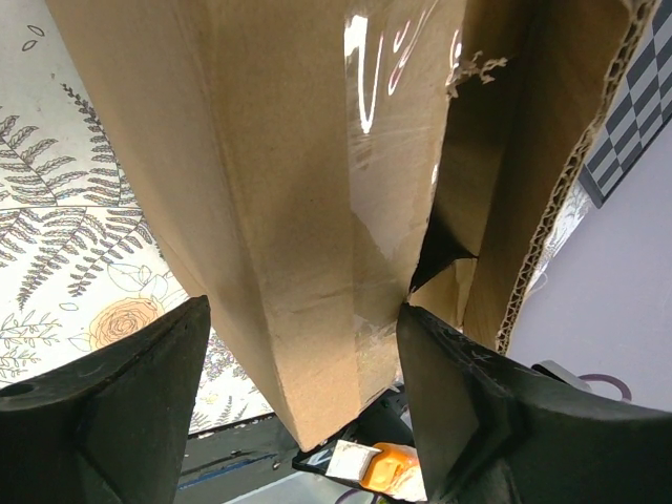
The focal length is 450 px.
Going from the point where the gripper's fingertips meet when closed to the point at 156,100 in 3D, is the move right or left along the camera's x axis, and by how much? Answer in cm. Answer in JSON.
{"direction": "left", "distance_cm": 2.9}

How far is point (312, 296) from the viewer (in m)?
0.12

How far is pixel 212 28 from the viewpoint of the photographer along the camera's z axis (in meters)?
0.07

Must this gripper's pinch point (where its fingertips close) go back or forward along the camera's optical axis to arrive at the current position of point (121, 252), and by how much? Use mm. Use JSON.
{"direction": "forward", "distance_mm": 62}

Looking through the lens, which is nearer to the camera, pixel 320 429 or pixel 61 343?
pixel 320 429

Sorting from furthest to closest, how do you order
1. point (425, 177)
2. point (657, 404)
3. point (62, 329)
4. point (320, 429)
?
point (657, 404) > point (62, 329) > point (320, 429) > point (425, 177)

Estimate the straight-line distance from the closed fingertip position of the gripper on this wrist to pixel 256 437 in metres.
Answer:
0.31

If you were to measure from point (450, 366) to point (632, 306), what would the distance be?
685 millimetres

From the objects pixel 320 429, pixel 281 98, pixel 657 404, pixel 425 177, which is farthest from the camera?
pixel 657 404

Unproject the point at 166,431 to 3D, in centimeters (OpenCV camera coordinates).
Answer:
(-3.8, 4.0, 9.7)

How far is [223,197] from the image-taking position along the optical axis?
0.09 metres

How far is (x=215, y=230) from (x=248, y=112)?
0.130 ft

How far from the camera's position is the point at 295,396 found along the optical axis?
151 millimetres

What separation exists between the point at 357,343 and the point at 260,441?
31.6 cm

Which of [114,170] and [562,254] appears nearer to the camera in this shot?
[114,170]

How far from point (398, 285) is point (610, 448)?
91 millimetres

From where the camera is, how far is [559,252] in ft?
2.35

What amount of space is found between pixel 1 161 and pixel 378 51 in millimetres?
150

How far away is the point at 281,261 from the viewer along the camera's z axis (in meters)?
0.10

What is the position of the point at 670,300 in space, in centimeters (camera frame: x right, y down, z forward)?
(45.1, 6.6, 62.7)

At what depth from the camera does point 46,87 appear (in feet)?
0.51

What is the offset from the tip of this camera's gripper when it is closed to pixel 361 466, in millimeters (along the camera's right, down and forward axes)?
(21, 78, 56)

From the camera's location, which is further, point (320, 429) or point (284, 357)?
point (320, 429)

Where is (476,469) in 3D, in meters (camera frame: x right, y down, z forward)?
(0.025, 0.039, 0.082)

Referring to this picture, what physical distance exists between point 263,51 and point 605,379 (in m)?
0.75

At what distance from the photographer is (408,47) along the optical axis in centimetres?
8.6

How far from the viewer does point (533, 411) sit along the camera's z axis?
6.2 cm
